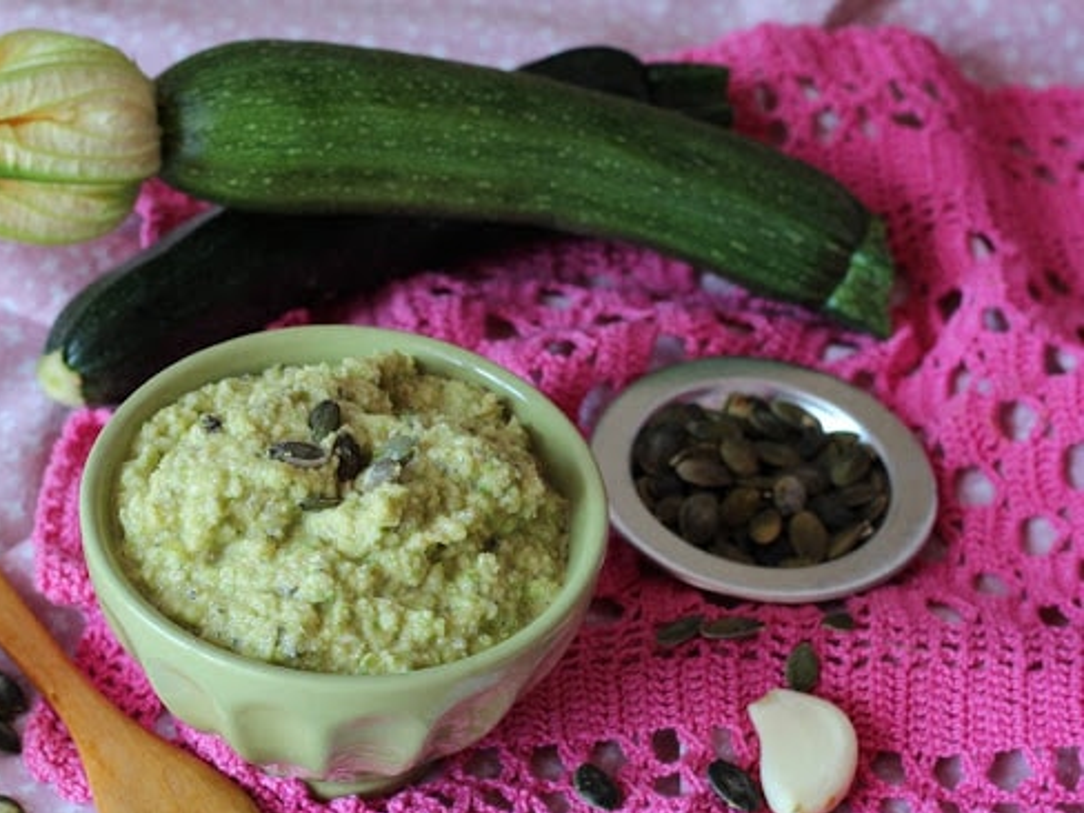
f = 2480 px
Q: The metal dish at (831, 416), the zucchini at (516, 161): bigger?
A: zucchini
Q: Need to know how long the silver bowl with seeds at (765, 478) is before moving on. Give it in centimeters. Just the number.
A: 8.3
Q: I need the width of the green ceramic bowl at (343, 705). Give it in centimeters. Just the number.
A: 9.7
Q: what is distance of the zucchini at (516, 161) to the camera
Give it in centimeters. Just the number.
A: 61.6
